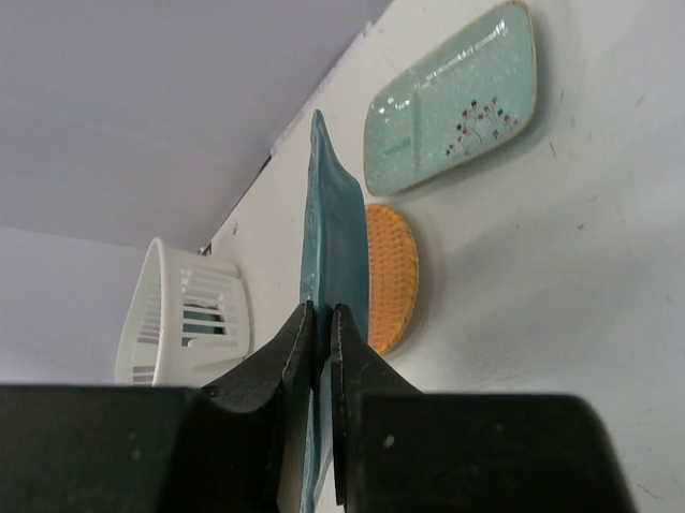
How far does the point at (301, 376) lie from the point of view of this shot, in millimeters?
82
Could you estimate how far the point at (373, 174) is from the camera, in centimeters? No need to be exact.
49
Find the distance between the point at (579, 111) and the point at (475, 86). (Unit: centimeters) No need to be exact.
11
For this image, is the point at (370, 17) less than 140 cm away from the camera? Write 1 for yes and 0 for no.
1
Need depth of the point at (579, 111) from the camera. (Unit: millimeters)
319
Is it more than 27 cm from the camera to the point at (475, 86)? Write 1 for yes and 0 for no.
1
